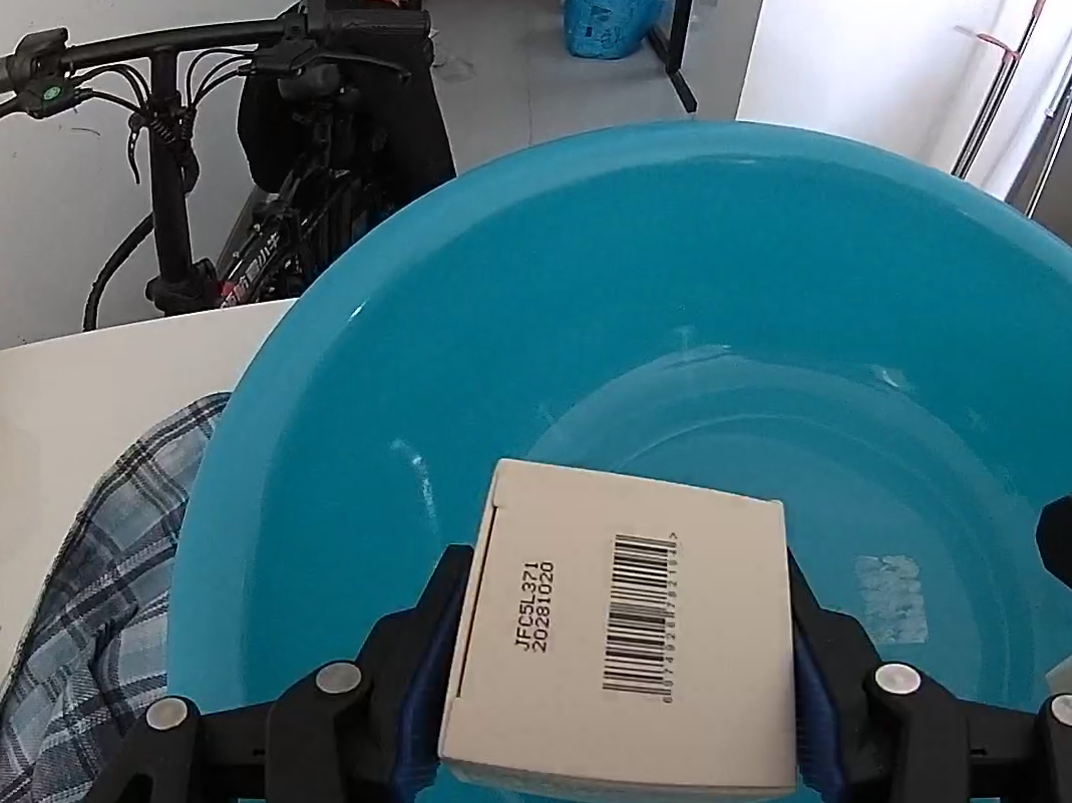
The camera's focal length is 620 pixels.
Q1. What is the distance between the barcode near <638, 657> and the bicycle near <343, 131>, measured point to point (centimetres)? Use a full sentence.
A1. The 3D distance between the barcode near <638, 657> and the bicycle near <343, 131> comes to 108.2 cm.

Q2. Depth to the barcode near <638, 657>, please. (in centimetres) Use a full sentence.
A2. The estimated depth of the barcode near <638, 657> from the camera is 8.7 cm.

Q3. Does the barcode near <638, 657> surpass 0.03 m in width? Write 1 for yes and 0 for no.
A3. 0

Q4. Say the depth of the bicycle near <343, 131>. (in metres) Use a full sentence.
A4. The bicycle near <343, 131> has a depth from the camera of 0.920 m.

